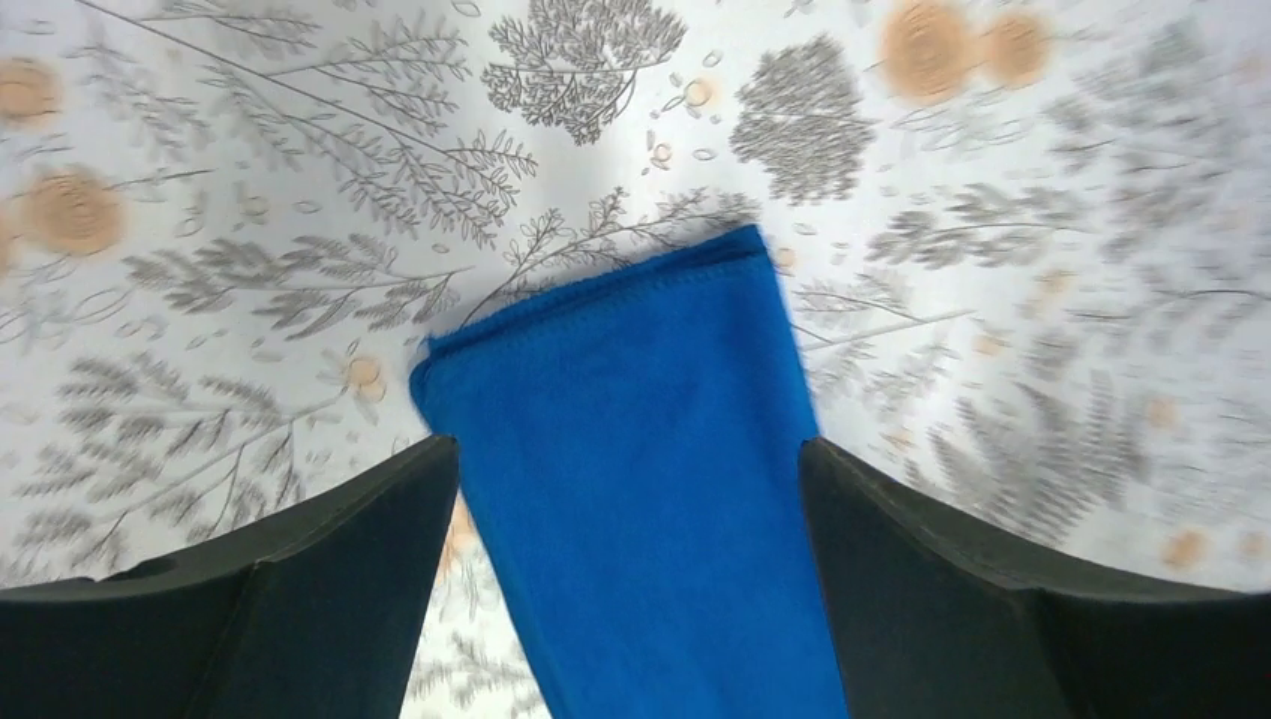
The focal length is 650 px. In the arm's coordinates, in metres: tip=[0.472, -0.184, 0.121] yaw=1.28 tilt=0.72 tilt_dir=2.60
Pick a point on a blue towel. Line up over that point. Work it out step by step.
Blue towel: pixel (615, 396)
Spot straight below the gripper: (576, 370)
Offset right in the picture ≈ 0.016 m
Offset up in the picture ≈ -0.011 m
Picture right, in the arm's axes = (cos(yaw), sin(yaw)) = (cos(1.28), sin(1.28)) = (0.287, 0.958)
Picture up, in the arm's axes = (-sin(yaw), cos(yaw)) = (-0.958, 0.287)
Move = offset right × picture right + offset up × picture up = 0.016 × (0.287, 0.958) + (-0.011) × (-0.958, 0.287) = (0.015, 0.012) m
Target = tip + move = (0.472, -0.184) + (0.015, 0.012) = (0.487, -0.172) m
Length of the move = √(0.015² + 0.012²) = 0.019 m
Lined up before the move (within 0.02 m)? 0.019 < 0.02, so yes
